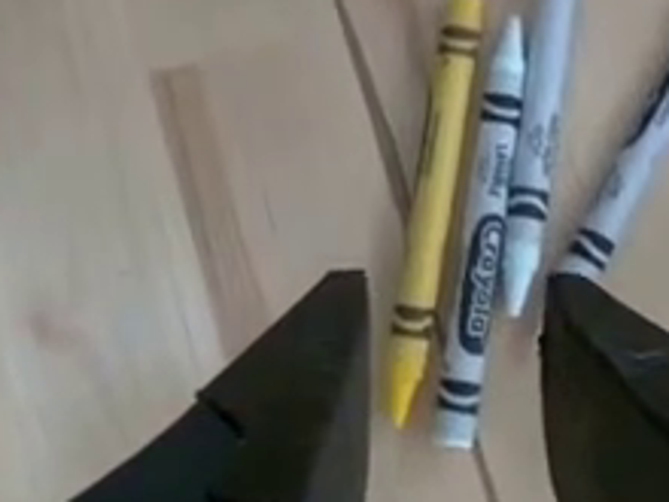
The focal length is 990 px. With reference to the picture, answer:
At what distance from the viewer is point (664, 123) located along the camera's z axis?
20.9 centimetres

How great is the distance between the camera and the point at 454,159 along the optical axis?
207 mm

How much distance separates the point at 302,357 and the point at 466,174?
0.133m

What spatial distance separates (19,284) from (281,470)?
0.157 meters

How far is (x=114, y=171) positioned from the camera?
0.212m

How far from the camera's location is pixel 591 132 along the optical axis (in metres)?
0.214

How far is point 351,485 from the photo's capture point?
0.087m

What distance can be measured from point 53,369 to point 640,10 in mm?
149

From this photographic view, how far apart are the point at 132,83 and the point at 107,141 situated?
14 mm

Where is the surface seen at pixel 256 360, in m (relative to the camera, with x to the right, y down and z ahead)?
(-0.006, 0.009, 0.084)

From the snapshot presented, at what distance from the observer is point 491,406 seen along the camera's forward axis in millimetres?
208

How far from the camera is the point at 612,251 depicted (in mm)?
207

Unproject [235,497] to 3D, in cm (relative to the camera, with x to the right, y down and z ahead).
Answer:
(-0.6, 1.5, 6.3)

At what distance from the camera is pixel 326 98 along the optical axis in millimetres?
214

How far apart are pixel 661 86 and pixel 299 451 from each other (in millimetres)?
168

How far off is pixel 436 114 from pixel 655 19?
0.185 ft

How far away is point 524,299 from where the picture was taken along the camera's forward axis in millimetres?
207

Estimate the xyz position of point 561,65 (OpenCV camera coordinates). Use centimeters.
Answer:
(4.9, -4.0, 21.0)
